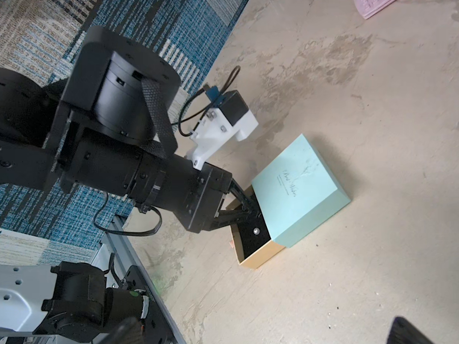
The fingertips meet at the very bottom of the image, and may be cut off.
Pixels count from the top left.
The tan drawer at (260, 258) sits twenty-three centimetres from the gripper's fingertips.
